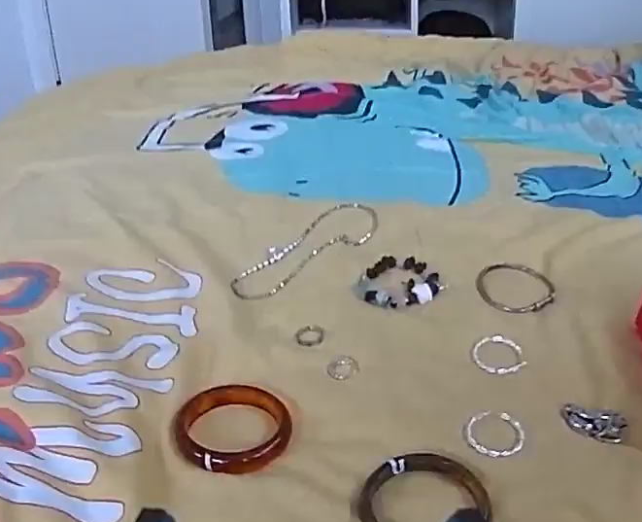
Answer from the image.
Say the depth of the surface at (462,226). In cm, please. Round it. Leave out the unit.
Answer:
59
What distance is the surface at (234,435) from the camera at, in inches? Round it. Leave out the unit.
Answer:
14
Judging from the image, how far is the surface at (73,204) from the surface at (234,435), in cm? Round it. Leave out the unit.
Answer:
42
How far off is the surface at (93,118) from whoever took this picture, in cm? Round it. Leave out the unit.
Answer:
98
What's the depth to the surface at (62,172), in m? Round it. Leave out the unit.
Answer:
0.75
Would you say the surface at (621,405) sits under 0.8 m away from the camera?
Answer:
Yes
